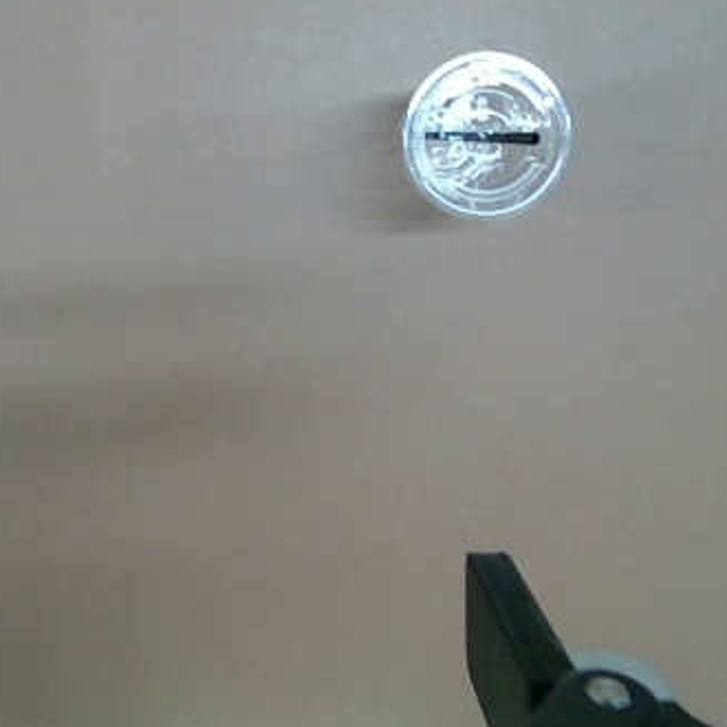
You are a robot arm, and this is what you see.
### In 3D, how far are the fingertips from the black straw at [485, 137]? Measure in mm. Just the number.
384

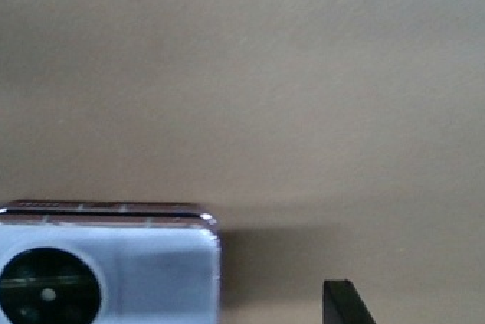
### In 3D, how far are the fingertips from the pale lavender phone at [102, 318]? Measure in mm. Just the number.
24

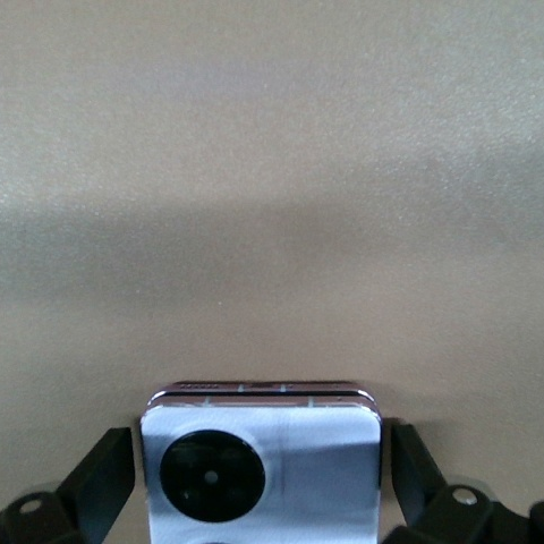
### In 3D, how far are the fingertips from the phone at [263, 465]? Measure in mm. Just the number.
31

